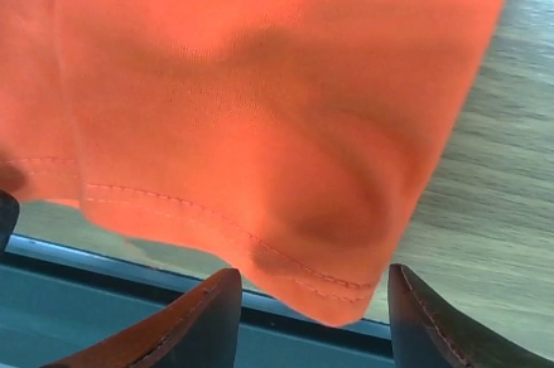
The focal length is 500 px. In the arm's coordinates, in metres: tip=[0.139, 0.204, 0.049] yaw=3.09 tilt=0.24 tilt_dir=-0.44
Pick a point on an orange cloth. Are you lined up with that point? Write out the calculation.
Orange cloth: pixel (236, 82)
Where the gripper would land: (318, 259)
Error right in the image ≈ -0.022 m
Error up in the image ≈ 0.054 m
Image right, in the arm's axes = (cos(yaw), sin(yaw)) = (cos(3.09), sin(3.09)) = (-0.999, 0.052)
Image up, in the arm's axes = (-sin(yaw), cos(yaw)) = (-0.052, -0.999)
Move = error right × image right + error up × image up = -0.022 × (-0.999, 0.052) + 0.054 × (-0.052, -0.999) = (0.019, -0.055) m
New position = tip + move = (0.139, 0.204) + (0.019, -0.055) = (0.158, 0.149) m
Length of the move = √(0.019² + (-0.055)²) = 0.058 m
Lined up (within 0.02 m)? 0.058 ≥ 0.02, so no
